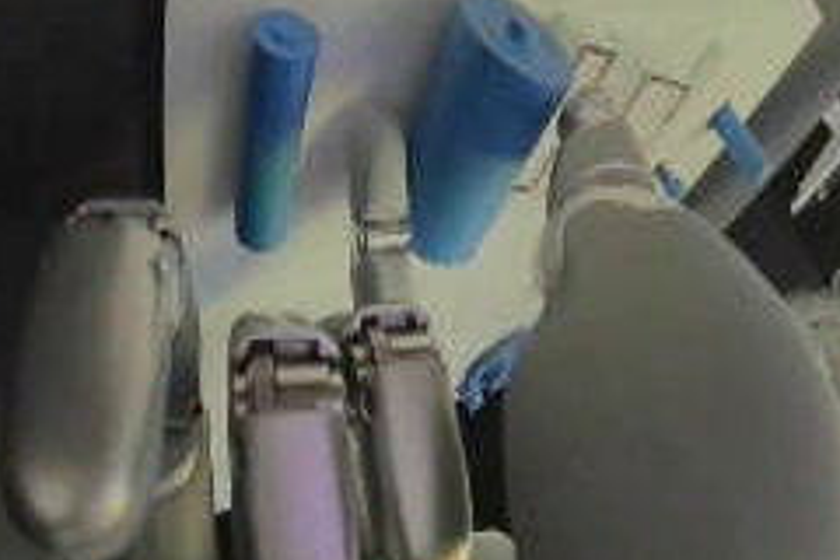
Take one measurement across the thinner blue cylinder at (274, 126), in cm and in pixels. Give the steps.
Actual size ≈ 4.9 cm
Endpoints: (262, 251), (286, 11)
Size in pixels = √((286 − 262)² + (251 − 11)²) = 241 px
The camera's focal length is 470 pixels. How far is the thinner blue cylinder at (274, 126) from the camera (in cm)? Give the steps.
Distance from the camera = focal length × actual size / size in pixels = 470 × 4.9 / 241 = 9.6 cm
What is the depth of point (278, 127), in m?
0.091
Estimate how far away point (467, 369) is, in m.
0.355
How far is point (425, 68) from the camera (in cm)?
12.6
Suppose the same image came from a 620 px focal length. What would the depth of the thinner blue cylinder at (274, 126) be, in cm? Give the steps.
Distance from the camera = focal length × actual size / size in pixels = 620 × 4.9 / 241 = 12.6 cm
